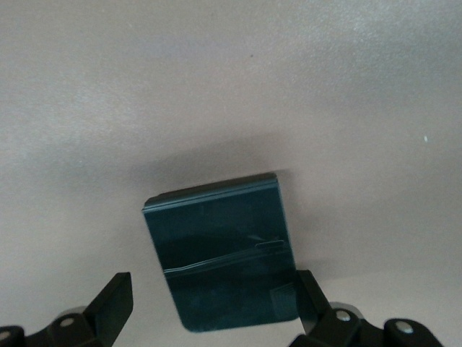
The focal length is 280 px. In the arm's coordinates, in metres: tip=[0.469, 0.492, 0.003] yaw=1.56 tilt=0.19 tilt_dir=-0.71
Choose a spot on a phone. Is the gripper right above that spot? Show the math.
Phone: at (224, 249)
Spot straight below the gripper: (214, 276)
Gap right in the picture: about 0.009 m
Gap up in the picture: about 0.024 m
Picture right, in the arm's axes = (cos(yaw), sin(yaw)) = (cos(1.56), sin(1.56)) = (0.011, 1.000)
Picture up, in the arm's axes = (-sin(yaw), cos(yaw)) = (-1.000, 0.011)
Move = gap right * picture right + gap up * picture up = 0.009 * (0.011, 1.000) + 0.024 * (-1.000, 0.011) = (-0.024, 0.009) m
Target = tip + move = (0.469, 0.492) + (-0.024, 0.009) = (0.445, 0.501) m
Length of the move = sqrt((-0.024)^2 + 0.009^2) = 0.026 m
Lined up (within 0.02 m)? 0.026 >= 0.02, so no
